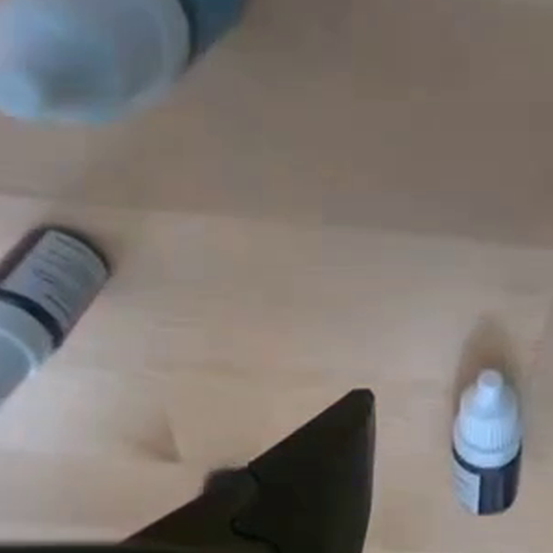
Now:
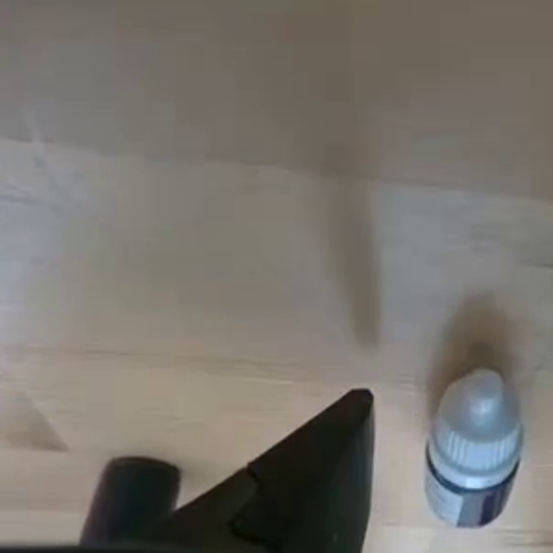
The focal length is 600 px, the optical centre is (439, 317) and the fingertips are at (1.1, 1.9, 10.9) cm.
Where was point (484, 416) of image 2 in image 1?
[489, 402]
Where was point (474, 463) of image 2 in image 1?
[484, 442]
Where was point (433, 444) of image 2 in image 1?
[456, 436]
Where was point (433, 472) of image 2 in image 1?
[456, 459]
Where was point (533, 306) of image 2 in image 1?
[523, 326]
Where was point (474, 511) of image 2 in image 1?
[491, 494]
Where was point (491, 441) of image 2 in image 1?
[496, 421]
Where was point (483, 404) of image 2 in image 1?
[488, 392]
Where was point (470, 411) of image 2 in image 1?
[480, 399]
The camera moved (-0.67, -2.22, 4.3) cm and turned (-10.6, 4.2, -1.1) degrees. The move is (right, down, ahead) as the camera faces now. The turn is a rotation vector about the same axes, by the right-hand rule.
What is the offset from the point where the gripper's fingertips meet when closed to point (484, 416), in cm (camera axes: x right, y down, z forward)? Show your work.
In image 1: (489, 402)
Lens distortion: small
Without the rotation = (489, 402) rotated by (10.6, -4.2, 1.1) degrees = (444, 291)
Parallax in y = 291 − 416 = -125 px
Pixels from centre = 291 − 317 = -26 px
Depth = (focal length × move down − pixels from centre × move ahead) / parallax = (600 × (-2.22) − (-26) × 4.3) / (-125) = (-1332 − (-111.8)) / (-125) = -1220.2 / (-125) = 9.8 cm
Right of the camera = (x − centre x) × depth / focal length = (484 − 439) × 9.8 / 600 = 0.7 cm
Down from the camera = (y − centre y) × depth / focal length = (416 − 317) × 9.8 / 600 = 1.6 cm
From the fingertips = (right, down, depth) − fingertips = (0.7, 1.6, 9.8) − (1.1, 1.9, 10.9) = (-0.4, -0.3, -1.1) cm
Between the fingers? yes
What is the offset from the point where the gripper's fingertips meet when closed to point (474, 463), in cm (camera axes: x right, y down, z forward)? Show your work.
In image 1: (484, 442)
Lens distortion: small
Without the rotation = (484, 442) rotated by (10.6, -4.2, 1.1) degrees = (438, 329)
Parallax in y = 329 − 463 = -134 px
Pixels from centre = 329 − 317 = 12 px
Depth = (focal length × move down − pixels from centre × move ahead) / parallax = (600 × (-2.22) − 12 × 4.3) / (-134) = (-1332 − 51.6) / (-134) = -1383.6 / (-134) = 10.3 cm
Right of the camera = (x − centre x) × depth / focal length = (474 − 439) × 10.3 / 600 = 0.6 cm
Down from the camera = (y − centre y) × depth / focal length = (463 − 317) × 10.3 / 600 = 2.5 cm
From the fingertips = (right, down, depth) − fingertips = (0.6, 2.5, 10.3) − (1.1, 1.9, 10.9) = (-0.5, 0.6, -0.6) cm
Between the fingers? yes
